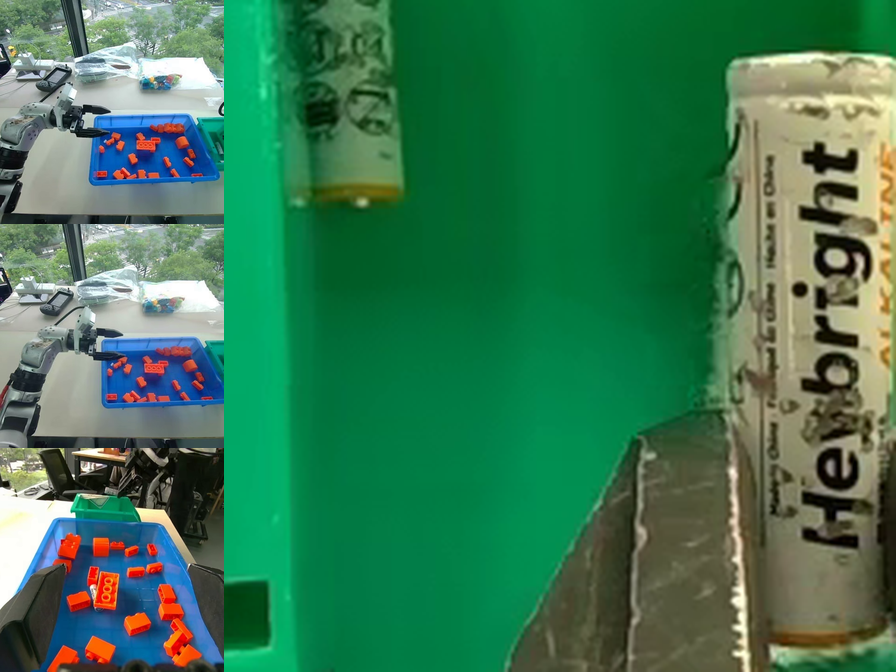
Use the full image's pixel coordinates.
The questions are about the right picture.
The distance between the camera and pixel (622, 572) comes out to 0.07 m.
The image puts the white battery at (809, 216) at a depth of 0.10 m.
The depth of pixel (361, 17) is 0.20 m.
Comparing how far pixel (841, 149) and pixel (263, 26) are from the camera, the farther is pixel (263, 26).
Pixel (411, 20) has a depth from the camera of 0.21 m.
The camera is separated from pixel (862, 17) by 0.23 m.
